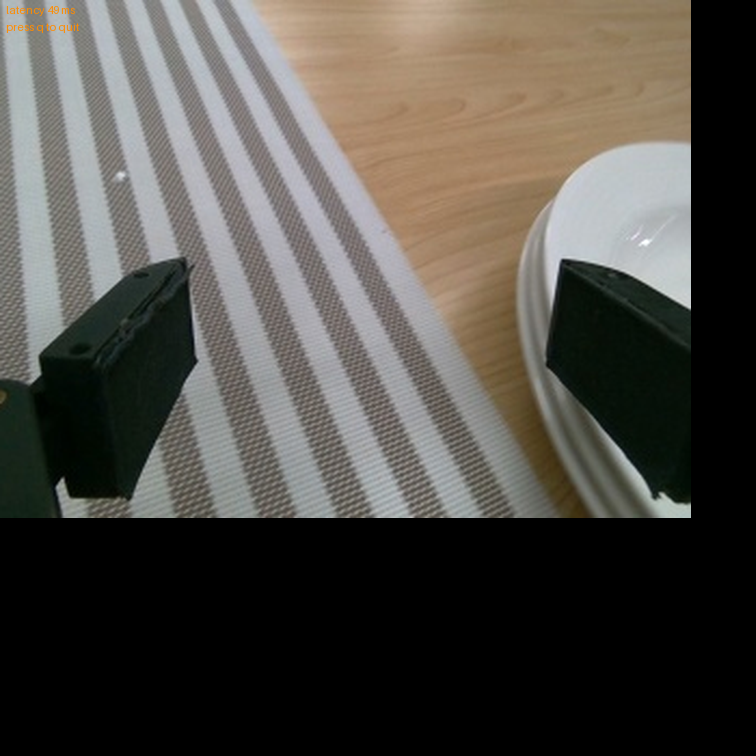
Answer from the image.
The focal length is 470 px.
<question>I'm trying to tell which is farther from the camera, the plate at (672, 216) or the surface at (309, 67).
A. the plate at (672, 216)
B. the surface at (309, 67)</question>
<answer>B.</answer>
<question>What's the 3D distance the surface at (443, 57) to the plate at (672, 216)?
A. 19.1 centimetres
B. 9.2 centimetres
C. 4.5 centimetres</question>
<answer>A.</answer>
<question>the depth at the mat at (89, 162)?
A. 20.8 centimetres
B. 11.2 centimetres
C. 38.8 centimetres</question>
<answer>A.</answer>
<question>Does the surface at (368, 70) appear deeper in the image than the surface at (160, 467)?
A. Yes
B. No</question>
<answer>A.</answer>
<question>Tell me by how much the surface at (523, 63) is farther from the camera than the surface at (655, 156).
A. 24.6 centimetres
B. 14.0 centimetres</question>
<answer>B.</answer>
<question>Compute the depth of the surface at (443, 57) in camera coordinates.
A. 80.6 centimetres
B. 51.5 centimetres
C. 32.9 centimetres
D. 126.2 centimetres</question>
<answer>C.</answer>
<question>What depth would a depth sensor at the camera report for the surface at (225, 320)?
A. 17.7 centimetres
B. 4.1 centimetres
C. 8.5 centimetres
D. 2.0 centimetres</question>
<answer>A.</answer>
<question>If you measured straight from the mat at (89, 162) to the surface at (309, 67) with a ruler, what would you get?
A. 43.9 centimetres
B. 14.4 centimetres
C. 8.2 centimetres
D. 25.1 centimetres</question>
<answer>B.</answer>
